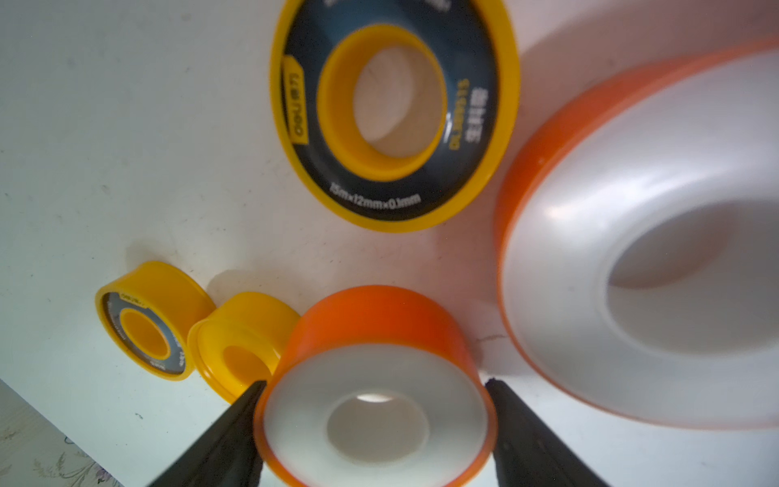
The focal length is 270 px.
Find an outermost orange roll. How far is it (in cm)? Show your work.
Position in the image: (363, 364)
Edges: (267, 386), (482, 386)
Size in pixels = 482 - 267 = 215 px
Physical size: about 6.0 cm
Distance = focal length * physical size / size in pixels = 270 * 6.0 / 215 = 7.5 cm
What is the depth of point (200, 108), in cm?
9.1
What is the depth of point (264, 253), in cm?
11.0
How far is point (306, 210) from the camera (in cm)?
9.6
